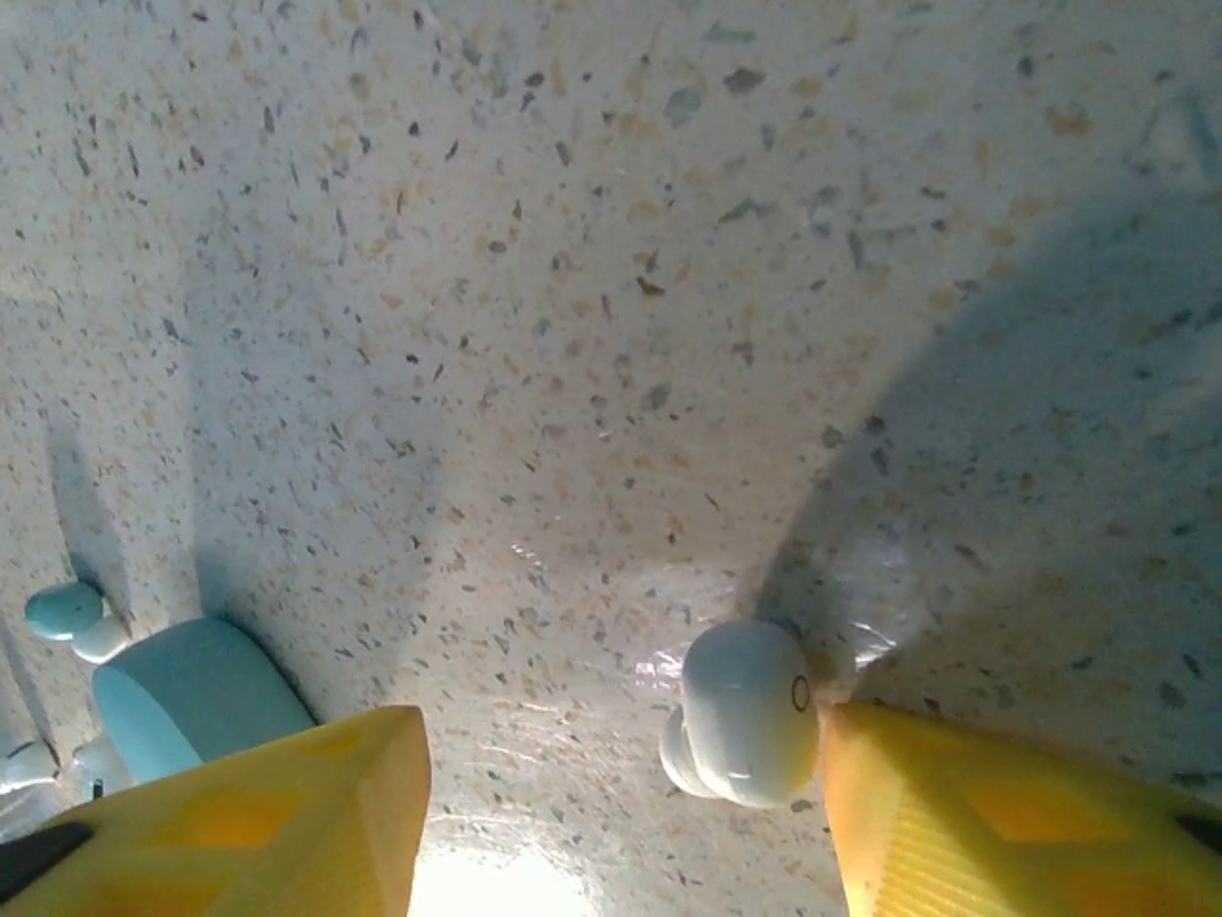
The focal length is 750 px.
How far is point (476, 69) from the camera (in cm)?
8.3
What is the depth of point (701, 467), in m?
0.09
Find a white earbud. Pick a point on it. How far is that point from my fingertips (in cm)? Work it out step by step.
Where the fingertips would meet: pixel (624, 744), depth ≈ 9.3 cm
White earbud: pixel (739, 744), depth ≈ 7.7 cm
Forward = object depth - fingertip depth = 7.7 - 9.3 = -1.6 cm
Right of the fingertips ≈ 1.2 cm
Down from the fingertips ≈ -0.6 cm
Straight-line distance = √(forward² + right² + down²) = √((-1.6)² + 1.2² + (-0.6)²) = 2.1 cm
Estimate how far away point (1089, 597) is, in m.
0.07
